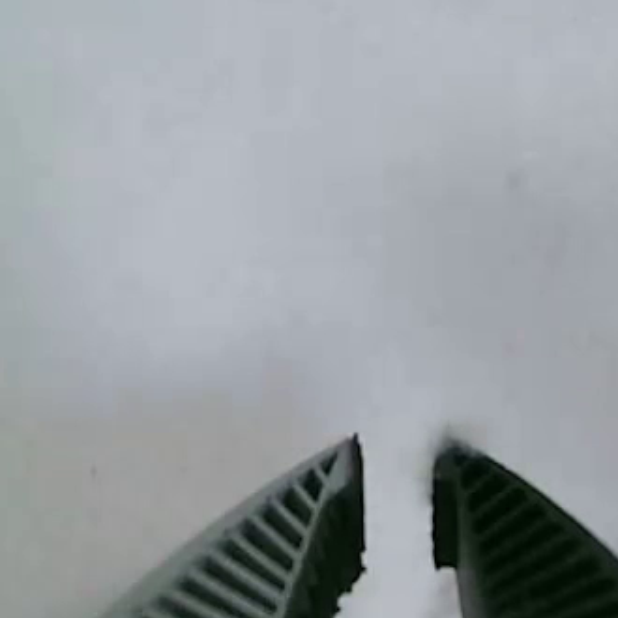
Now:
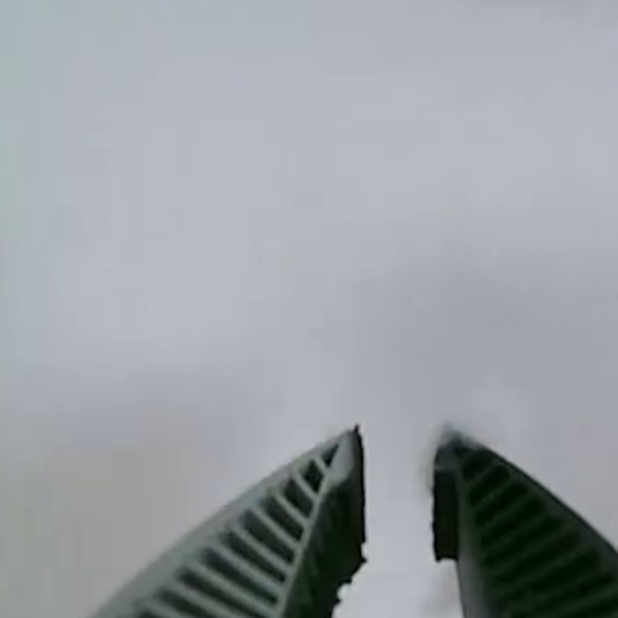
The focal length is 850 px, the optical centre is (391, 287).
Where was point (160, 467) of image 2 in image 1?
[166, 394]
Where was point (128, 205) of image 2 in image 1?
[124, 59]
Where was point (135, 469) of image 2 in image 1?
[136, 396]
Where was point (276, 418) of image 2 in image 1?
[309, 338]
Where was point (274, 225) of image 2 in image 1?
[309, 92]
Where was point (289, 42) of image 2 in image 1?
out of view
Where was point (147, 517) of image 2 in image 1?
[150, 456]
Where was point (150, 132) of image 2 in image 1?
out of view
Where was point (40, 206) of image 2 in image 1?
[14, 58]
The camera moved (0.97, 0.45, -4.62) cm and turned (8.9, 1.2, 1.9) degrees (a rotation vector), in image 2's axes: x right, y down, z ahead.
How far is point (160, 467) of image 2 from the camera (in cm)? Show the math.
Match in image 1: (166, 394)
Lens distortion: small
With the camera's turn undone = (166, 394) rotated by (-8.9, -1.2, -1.9) degrees = (145, 541)
Shift in y = 541 − 467 = 74 px
Pixels from centre = 541 − 287 = 254 px
Depth = (focal length × move down − pixels from centre × move ahead) / shift = (850 × 0.45 − 254 × (-4.62)) / 74 = (382.5 − (-1173.48)) / 74 = 1555.98 / 74 = 21.0 cm
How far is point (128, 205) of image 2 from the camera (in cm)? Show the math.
Match in image 1: (124, 59)
Lens distortion: small
With the camera's turn undone = (124, 59) rotated by (-8.9, -1.2, -1.9) degrees = (107, 204)
Shift in x = 107 − 128 = -21 px
Pixels from centre = 107 − 391 = -284 px
Depth = (focal length × move right − pixels from centre × move ahead) / shift = (850 × 0.97 − (-284) × (-4.62)) / (-21) = (824.5 − 1312.08) / (-21) = -487.58 / (-21) = 23.2 cm
